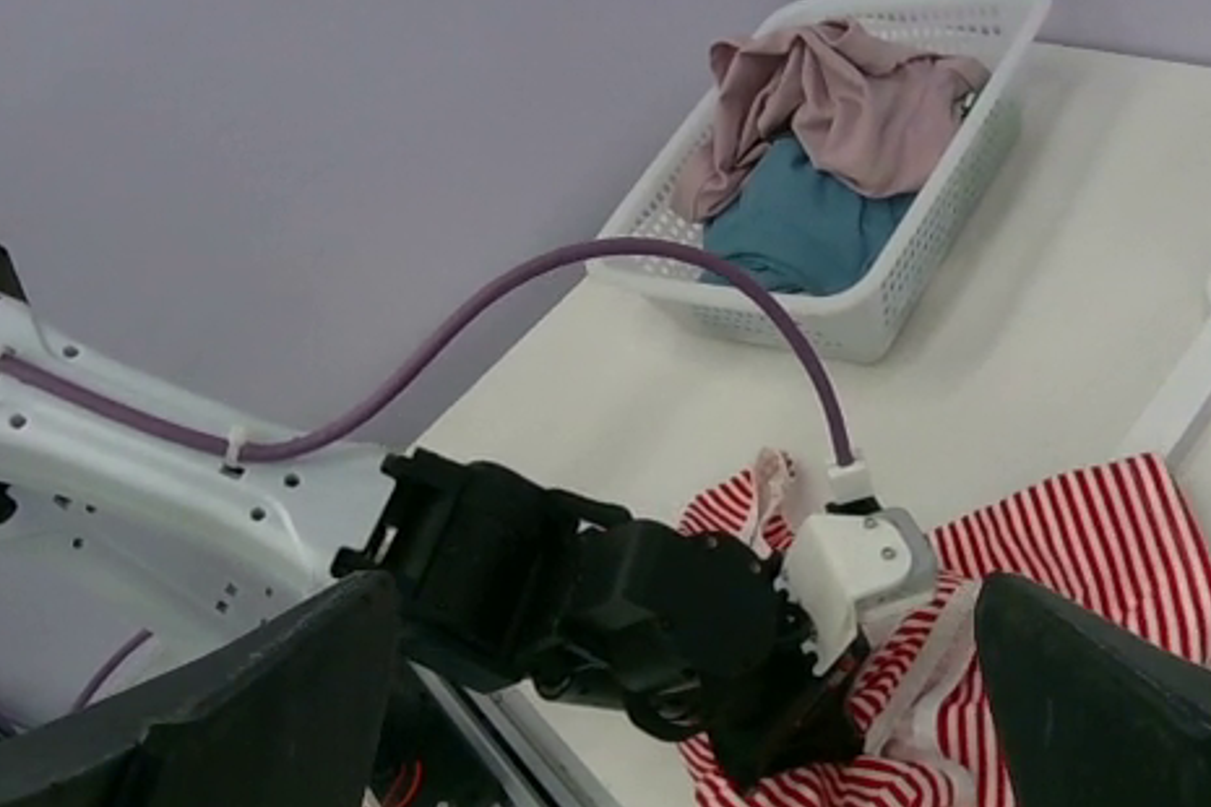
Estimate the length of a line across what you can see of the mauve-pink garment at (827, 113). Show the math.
Real size ≈ 11.1 cm
Edges: (816, 24), (835, 174)
Size in the image = √((835 − 816)² + (174 − 24)²) = 151 px
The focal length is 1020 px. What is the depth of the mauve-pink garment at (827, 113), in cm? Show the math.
Distance = focal length × real size / size in the image = 1020 × 11.1 / 151 = 75.0 cm
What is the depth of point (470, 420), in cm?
91.4
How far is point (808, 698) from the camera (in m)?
0.46
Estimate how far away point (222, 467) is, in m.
0.39
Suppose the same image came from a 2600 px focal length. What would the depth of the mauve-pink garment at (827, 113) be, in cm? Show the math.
Distance = focal length × real size / size in the image = 2600 × 11.1 / 151 = 191.1 cm
